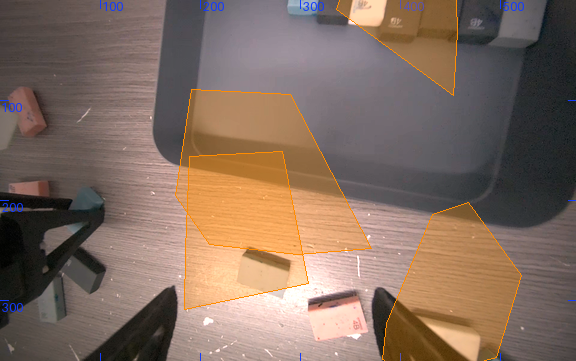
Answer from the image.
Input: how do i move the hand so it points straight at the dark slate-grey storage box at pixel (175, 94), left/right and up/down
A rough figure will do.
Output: left 9 cm, up 7 cm
